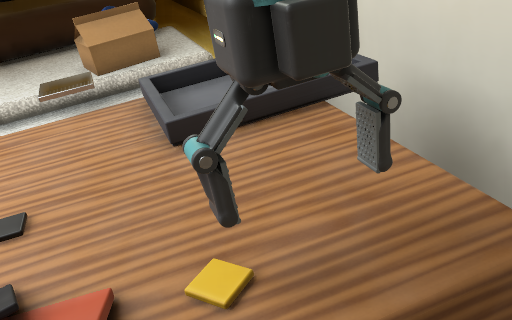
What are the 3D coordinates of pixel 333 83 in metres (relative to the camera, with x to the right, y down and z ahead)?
(0.094, -0.093, 0.566)

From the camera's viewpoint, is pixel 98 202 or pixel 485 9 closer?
pixel 98 202

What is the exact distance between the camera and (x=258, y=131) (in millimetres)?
527

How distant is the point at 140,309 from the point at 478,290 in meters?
0.215

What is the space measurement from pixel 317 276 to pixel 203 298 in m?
0.076

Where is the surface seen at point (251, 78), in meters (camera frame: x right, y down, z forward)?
(-0.002, -0.041, 0.236)

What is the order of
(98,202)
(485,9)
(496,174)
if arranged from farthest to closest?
1. (496,174)
2. (485,9)
3. (98,202)

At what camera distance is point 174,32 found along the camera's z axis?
1.192 metres

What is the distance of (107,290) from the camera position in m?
0.315

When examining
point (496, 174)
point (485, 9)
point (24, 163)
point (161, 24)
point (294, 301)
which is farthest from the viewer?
point (161, 24)

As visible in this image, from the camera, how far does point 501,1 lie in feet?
2.043

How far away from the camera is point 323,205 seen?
38.0cm

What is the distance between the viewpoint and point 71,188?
1.570ft

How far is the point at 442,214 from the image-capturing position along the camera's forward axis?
0.345 meters

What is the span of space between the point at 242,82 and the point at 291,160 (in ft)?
0.732

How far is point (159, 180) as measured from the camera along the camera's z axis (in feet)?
1.519

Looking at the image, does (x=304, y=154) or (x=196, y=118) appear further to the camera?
(x=196, y=118)

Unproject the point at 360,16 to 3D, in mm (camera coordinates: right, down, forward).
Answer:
(212, -291, 948)

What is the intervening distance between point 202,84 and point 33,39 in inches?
32.39

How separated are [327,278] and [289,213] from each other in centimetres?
8.2

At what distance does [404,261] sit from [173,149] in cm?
29.6

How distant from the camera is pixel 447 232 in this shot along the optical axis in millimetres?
327

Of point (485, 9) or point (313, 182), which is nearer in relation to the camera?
point (313, 182)
